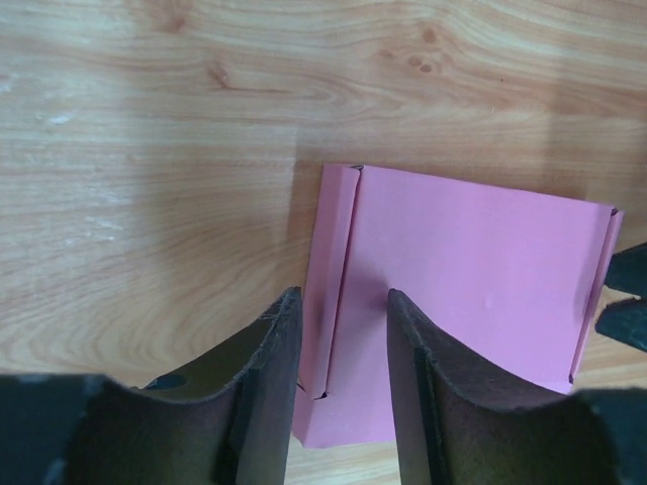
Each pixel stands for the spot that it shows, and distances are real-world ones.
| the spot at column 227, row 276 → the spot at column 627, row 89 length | 19.8 centimeters |
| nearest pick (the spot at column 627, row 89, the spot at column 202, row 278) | the spot at column 202, row 278 |
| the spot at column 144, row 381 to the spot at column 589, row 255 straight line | 18.3 centimeters |
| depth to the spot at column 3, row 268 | 13.6 centimeters |
